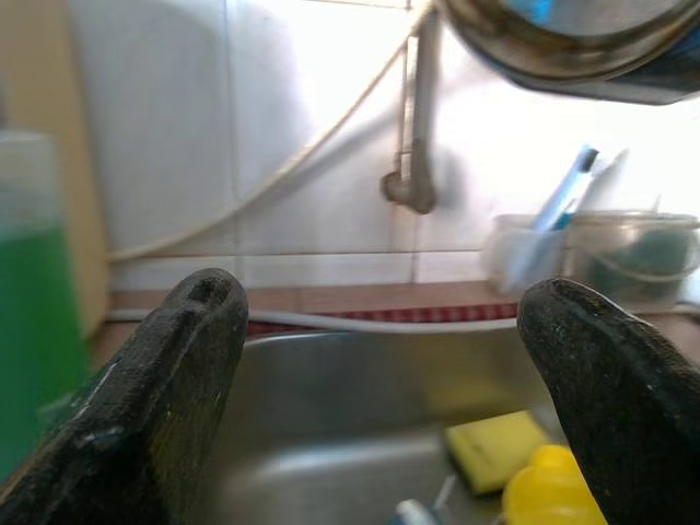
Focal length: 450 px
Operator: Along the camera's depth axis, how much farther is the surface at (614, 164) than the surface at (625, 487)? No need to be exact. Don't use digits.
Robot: forty-three centimetres
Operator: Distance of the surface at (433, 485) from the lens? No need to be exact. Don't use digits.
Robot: forty-two centimetres
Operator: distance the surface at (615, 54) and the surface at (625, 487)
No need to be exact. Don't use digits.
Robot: forty-four centimetres
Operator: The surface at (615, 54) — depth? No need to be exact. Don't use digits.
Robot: thirty-nine centimetres
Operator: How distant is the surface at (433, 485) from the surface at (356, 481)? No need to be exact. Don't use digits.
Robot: seven centimetres
